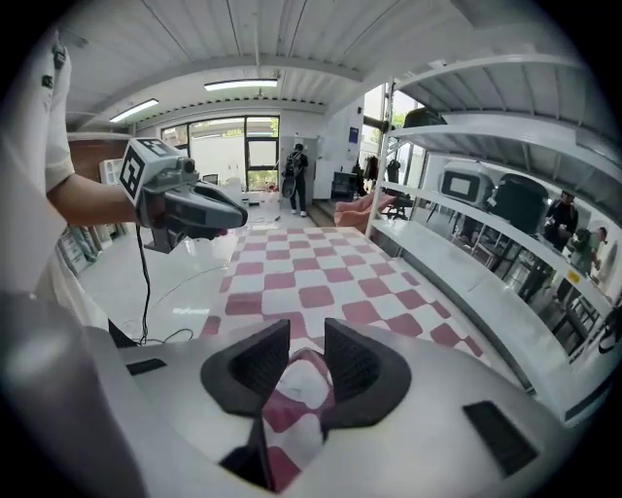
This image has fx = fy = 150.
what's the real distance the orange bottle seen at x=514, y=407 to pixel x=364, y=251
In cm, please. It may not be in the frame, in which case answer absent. absent
Locate a person and estimate the distance from the camera (cm). It may not be in the frame, in which case answer absent. x=296, y=176, 307 cm
